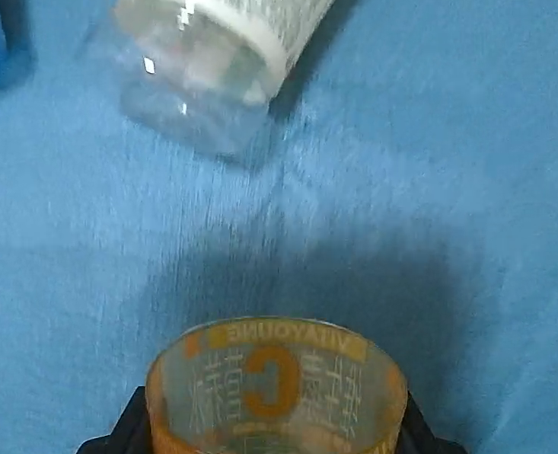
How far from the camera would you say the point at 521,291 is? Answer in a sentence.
I'd say 17.4cm.
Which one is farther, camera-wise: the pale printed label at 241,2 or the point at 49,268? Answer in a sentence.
I think the point at 49,268.
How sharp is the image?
It is rather soft and blurry, with little fine detail.
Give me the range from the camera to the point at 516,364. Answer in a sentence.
Its depth is about 17.0cm.
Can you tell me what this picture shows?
A round, see-through item with yellow and orange printing is at the bottom edge, and part of a clear container with a pale label lies at the top, all over a blue cloth-like surface.
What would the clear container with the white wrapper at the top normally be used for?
Holding a drink or liquid
